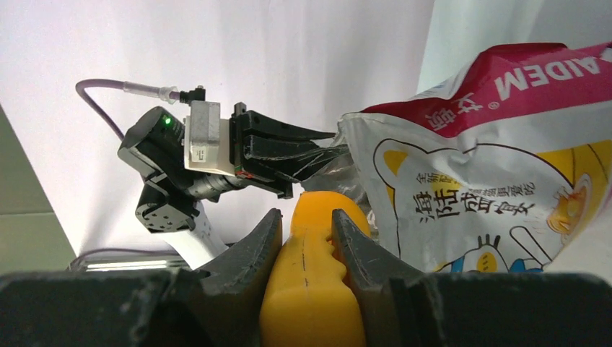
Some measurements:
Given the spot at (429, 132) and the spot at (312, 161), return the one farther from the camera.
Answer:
The spot at (312, 161) lies farther out.
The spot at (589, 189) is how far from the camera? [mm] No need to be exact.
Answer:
Depth: 231mm.
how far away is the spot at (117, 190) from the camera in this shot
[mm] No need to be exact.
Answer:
Around 799mm.
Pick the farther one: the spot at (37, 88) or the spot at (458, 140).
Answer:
The spot at (37, 88) is further away.
